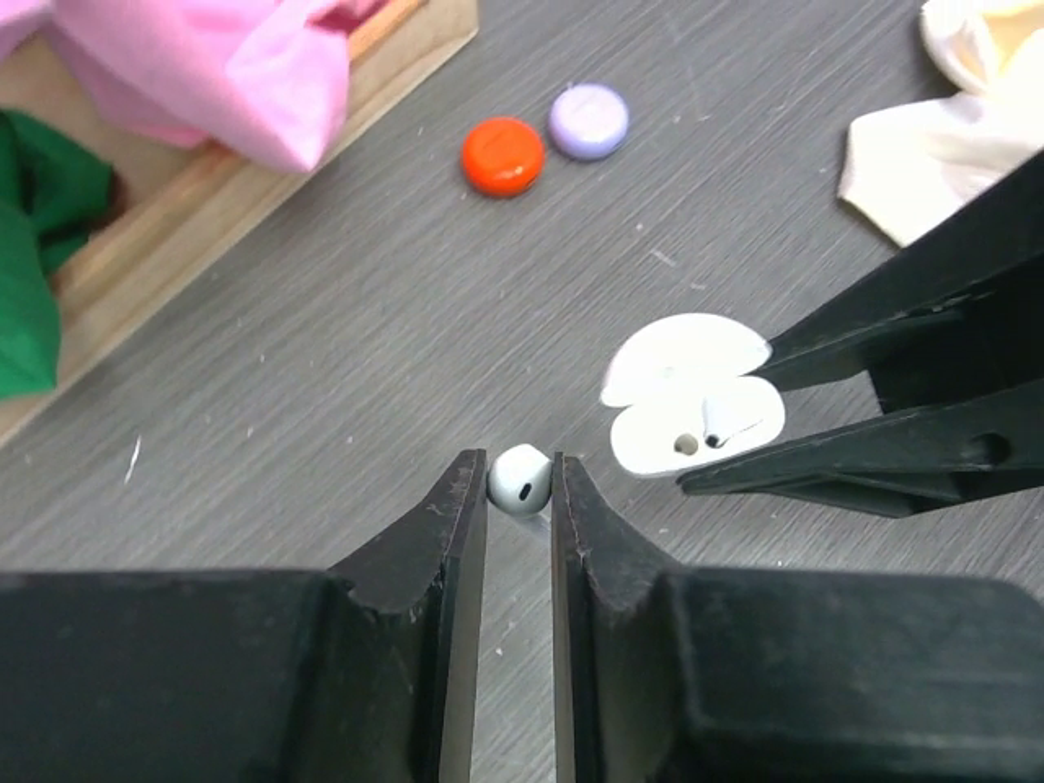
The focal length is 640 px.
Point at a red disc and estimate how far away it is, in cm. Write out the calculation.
Position in the image: (503, 155)
Edge pixels: (462, 158), (545, 158)
Size in pixels = 545 - 462 = 83 px
True size ≈ 4.9 cm
Distance = focal length × true size / size in pixels = 640 × 4.9 / 83 = 37.8 cm
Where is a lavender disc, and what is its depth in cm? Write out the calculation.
Position in the image: (589, 121)
Edge pixels: (569, 158), (605, 87)
Size in pixels = √((605 - 569)² + (158 - 87)²) = 80 px
True size ≈ 4.9 cm
Distance = focal length × true size / size in pixels = 640 × 4.9 / 80 = 39.2 cm
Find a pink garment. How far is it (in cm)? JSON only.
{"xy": [212, 66], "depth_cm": 23.7}
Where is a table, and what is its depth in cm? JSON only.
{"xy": [327, 327], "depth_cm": 35.9}
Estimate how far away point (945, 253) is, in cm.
15.9
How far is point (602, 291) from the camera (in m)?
0.37
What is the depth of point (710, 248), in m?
0.38
